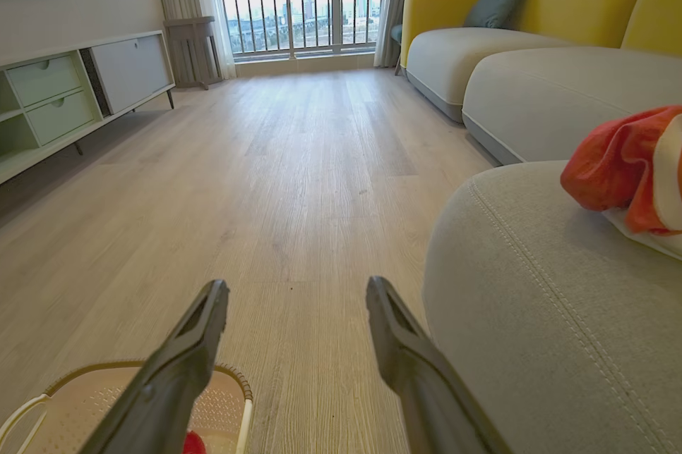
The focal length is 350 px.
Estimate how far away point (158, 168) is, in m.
1.658
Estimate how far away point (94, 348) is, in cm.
75.4
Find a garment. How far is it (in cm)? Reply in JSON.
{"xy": [653, 173], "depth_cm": 24.4}
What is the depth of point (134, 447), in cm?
6.6
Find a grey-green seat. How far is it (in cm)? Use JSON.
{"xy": [587, 330], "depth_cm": 25.3}
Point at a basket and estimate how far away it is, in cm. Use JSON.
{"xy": [70, 409], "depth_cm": 49.8}
